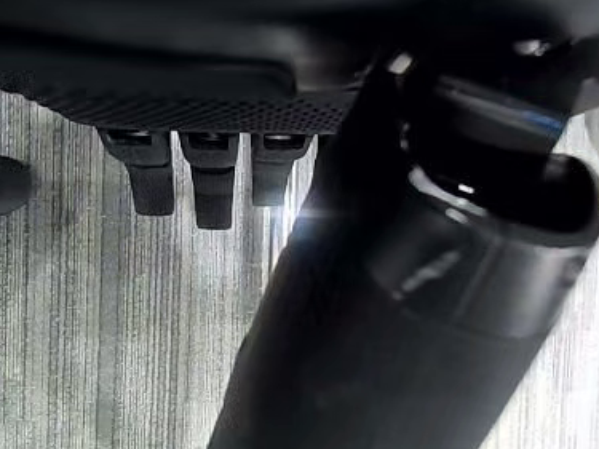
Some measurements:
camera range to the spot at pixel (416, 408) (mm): 62
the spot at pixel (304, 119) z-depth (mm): 79
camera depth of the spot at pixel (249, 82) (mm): 65
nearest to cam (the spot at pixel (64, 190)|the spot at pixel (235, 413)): spot at pixel (235, 413)
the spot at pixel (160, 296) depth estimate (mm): 666
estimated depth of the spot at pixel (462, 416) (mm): 63
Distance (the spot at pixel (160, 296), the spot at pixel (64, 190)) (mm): 191
